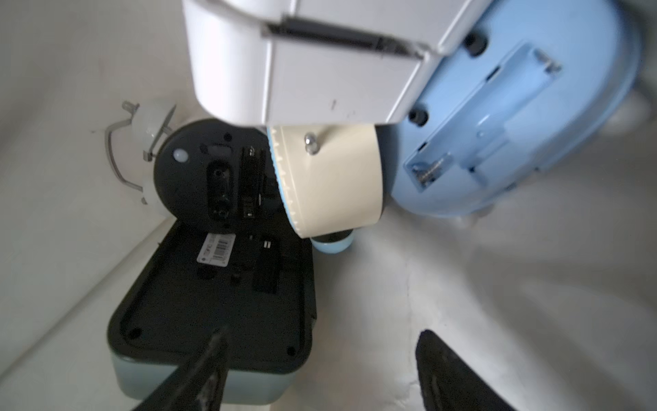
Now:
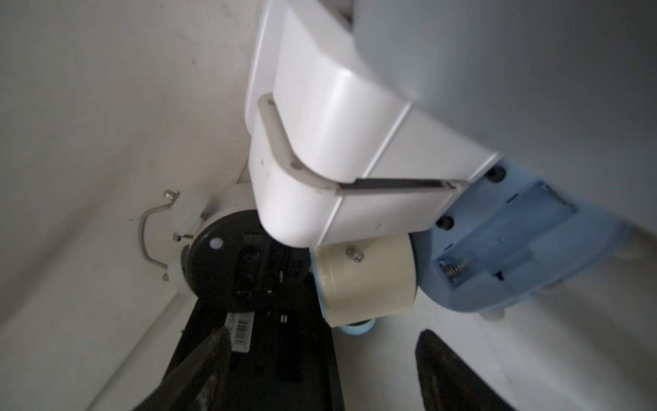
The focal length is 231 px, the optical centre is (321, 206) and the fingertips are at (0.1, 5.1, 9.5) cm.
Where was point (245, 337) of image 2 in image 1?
[224, 254]
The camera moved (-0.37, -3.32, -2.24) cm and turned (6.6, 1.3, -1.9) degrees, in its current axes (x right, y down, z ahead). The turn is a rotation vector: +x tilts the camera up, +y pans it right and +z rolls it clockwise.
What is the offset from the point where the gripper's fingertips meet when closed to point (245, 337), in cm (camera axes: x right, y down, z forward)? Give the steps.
Match in image 1: (224, 254)
Lens distortion: small, but non-square pixels can throw off triangulation
Depth: about 14.1 cm
Right of the camera: about -4.6 cm
Down from the camera: about 7.5 cm
Offset = (right, down, depth) - fingertips = (-4.6, 7.5, 14.1) - (0.1, 5.1, 9.5) = (-4.7, 2.4, 4.6) cm
Between the fingers? no
